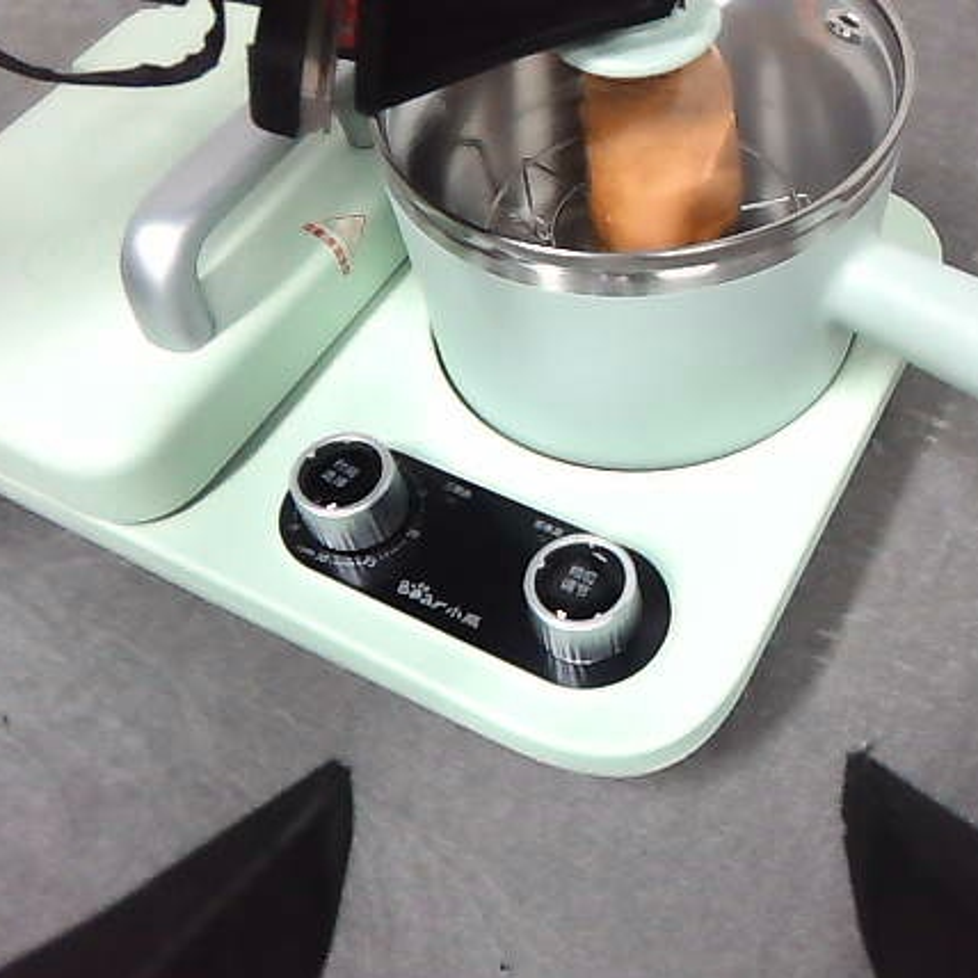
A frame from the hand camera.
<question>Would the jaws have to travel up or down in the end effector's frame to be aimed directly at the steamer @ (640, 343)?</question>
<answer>up</answer>
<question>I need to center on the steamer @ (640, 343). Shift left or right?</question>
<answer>right</answer>
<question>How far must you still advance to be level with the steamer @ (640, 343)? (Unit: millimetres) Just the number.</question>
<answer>185</answer>
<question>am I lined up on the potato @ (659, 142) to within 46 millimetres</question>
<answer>no</answer>
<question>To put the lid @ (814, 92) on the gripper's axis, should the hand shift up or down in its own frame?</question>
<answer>up</answer>
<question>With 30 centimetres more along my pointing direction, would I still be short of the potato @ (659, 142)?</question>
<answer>no</answer>
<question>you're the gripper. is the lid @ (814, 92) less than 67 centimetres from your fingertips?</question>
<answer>yes</answer>
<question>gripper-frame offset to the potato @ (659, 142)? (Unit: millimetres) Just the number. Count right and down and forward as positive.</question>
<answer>(19, -73, 216)</answer>
